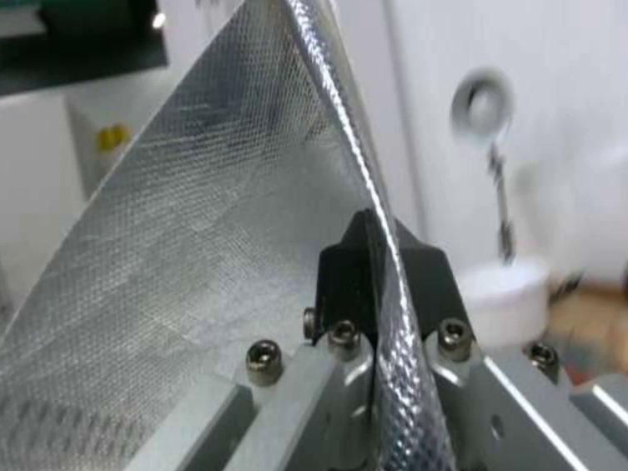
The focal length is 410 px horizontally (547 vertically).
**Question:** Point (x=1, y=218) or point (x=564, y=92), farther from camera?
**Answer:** point (x=1, y=218)

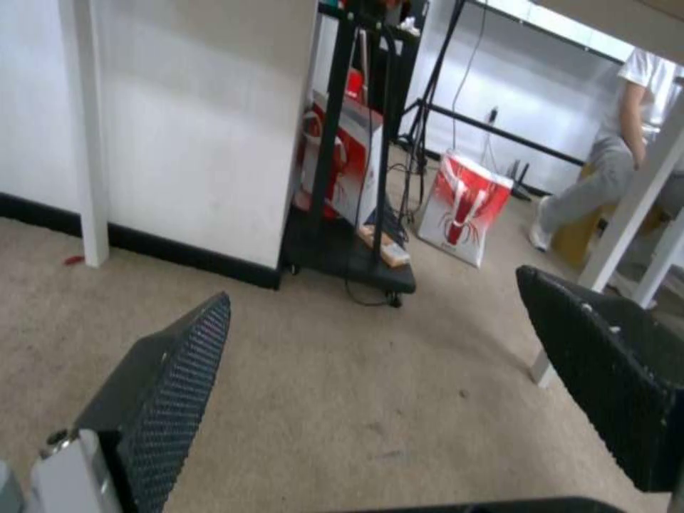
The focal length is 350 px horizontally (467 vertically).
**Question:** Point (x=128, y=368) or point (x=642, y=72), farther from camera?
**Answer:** point (x=642, y=72)

